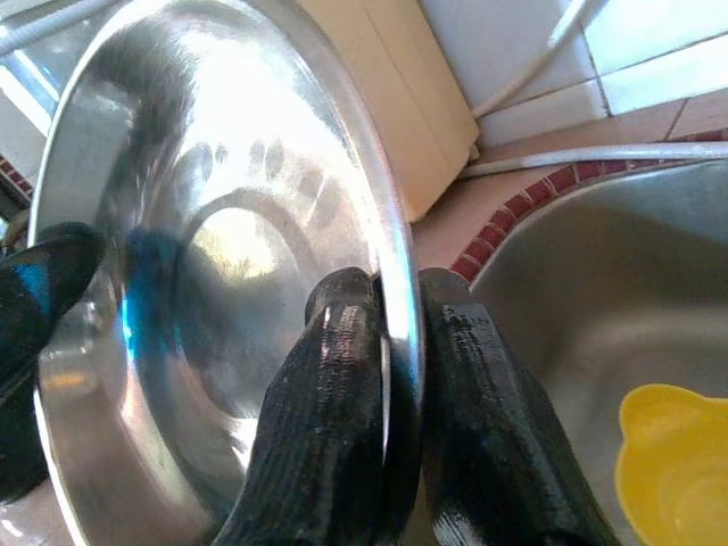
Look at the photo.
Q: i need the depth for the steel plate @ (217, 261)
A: 15.8 cm
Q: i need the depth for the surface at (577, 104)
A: 39.7 cm
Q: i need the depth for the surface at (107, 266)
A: 18.2 cm
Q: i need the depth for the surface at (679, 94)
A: 34.6 cm
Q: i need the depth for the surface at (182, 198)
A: 16.6 cm
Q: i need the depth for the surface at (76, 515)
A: 16.5 cm
